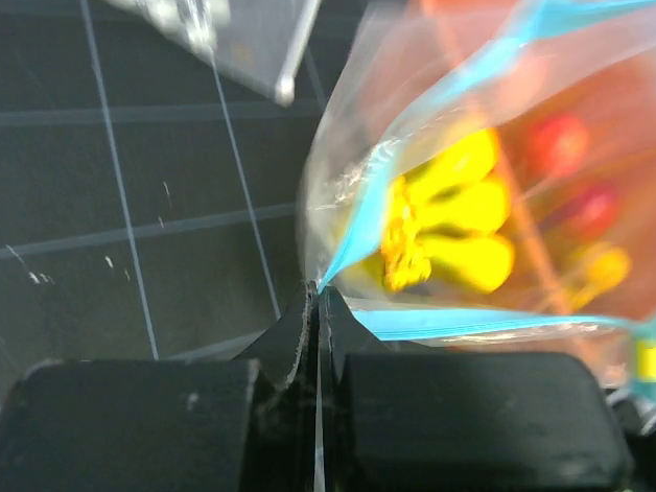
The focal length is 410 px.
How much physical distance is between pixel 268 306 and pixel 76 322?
0.484 ft

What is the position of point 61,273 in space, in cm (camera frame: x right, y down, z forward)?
(-20.0, 2.0, 30.5)

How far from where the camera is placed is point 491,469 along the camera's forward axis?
29 mm

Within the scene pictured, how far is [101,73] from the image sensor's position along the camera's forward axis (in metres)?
0.358

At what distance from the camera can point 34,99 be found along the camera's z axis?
0.330 metres

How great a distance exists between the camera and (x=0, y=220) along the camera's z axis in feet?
0.978

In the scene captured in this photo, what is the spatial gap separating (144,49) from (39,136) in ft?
0.414

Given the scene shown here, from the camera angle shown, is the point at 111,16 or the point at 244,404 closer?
the point at 244,404

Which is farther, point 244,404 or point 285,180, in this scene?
point 285,180

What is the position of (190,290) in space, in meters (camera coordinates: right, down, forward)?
(-0.114, 0.037, 0.339)

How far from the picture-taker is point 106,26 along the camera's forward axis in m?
0.371

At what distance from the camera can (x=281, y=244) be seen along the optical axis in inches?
15.08

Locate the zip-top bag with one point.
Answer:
(431, 130)

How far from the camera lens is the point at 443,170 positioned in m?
0.211

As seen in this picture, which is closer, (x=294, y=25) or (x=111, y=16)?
(x=111, y=16)

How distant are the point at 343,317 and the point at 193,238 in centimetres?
26.8

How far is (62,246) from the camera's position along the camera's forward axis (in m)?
0.310

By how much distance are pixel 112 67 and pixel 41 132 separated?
8.6cm
